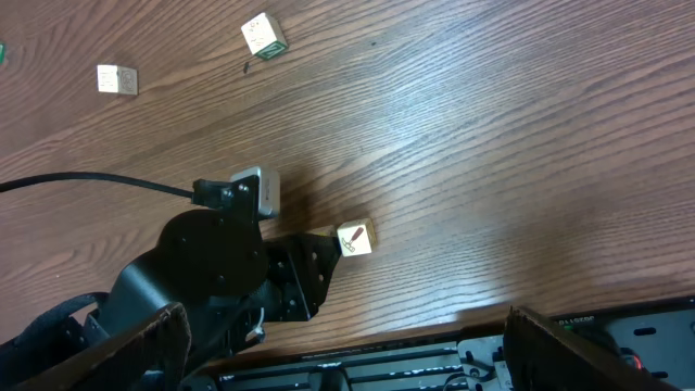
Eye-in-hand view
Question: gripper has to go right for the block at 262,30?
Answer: Nope.

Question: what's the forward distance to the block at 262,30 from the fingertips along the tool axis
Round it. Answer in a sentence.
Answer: The along-axis distance from the fingertips to the block at 262,30 works out to 12 inches.

